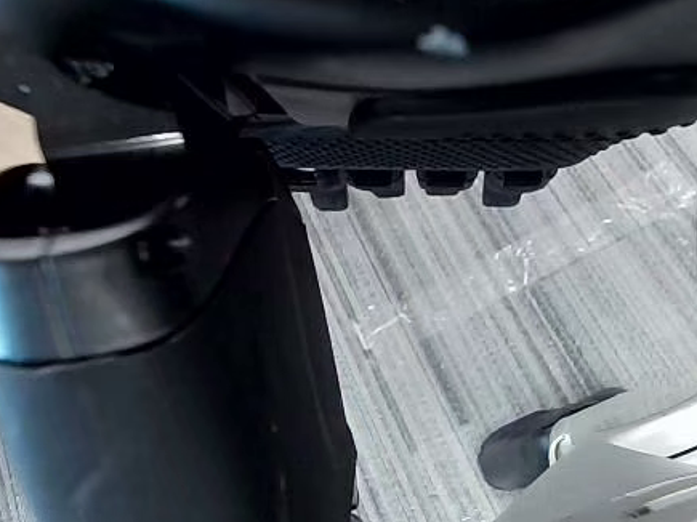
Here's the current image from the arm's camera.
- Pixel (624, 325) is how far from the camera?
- About 54.5 centimeters from the camera.
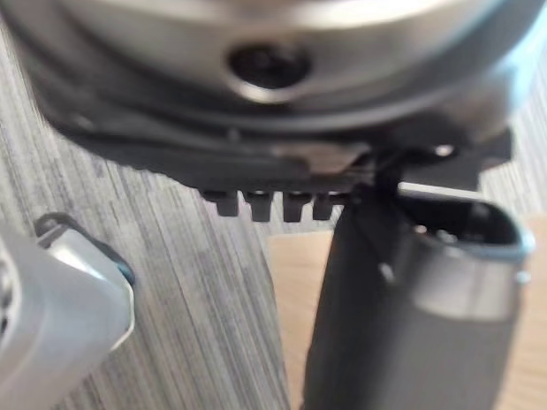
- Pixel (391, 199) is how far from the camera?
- About 5.4 centimeters from the camera.
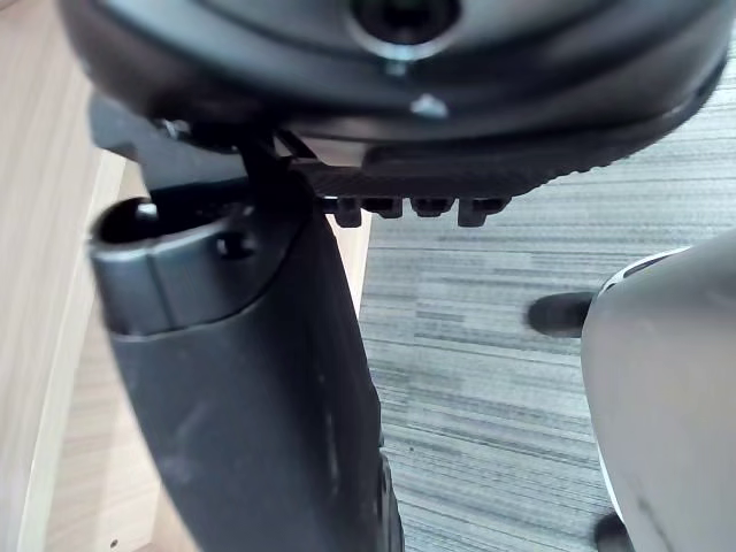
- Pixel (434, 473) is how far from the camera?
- About 61.5 centimeters from the camera.
